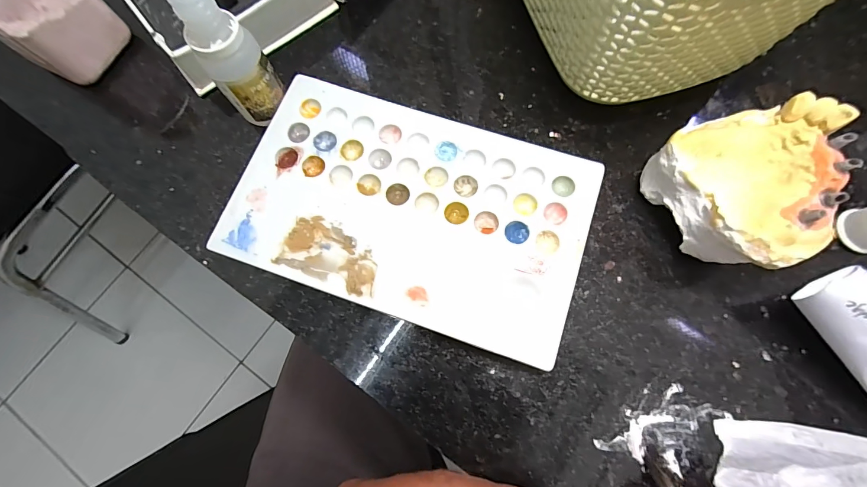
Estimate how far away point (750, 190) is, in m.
0.133
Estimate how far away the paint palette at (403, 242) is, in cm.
16.9
